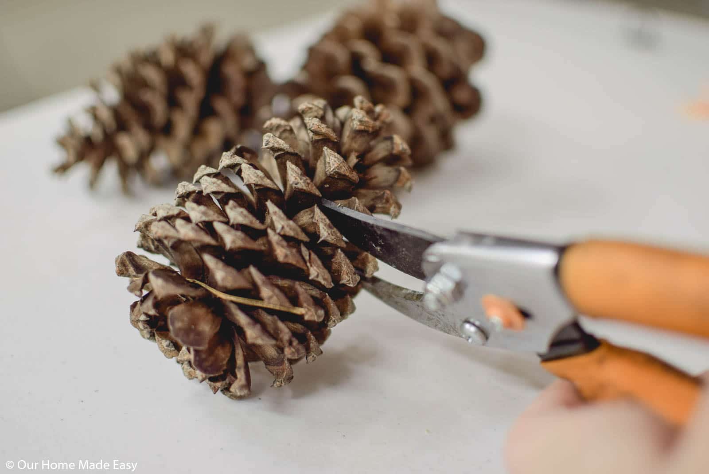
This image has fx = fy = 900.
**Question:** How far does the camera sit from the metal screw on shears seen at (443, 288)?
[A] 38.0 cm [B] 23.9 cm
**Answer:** [B] 23.9 cm

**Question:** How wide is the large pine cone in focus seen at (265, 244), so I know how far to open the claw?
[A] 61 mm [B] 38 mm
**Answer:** [A] 61 mm

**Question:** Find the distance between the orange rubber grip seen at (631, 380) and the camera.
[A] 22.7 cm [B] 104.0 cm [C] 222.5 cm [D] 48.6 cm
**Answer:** [A] 22.7 cm

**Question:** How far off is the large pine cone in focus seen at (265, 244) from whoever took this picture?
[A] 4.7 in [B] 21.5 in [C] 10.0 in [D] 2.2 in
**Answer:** [C] 10.0 in

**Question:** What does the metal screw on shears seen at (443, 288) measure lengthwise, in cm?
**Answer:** 1.4 cm.

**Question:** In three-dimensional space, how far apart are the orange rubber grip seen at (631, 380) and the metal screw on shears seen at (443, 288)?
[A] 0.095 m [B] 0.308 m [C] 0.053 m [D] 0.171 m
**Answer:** [C] 0.053 m

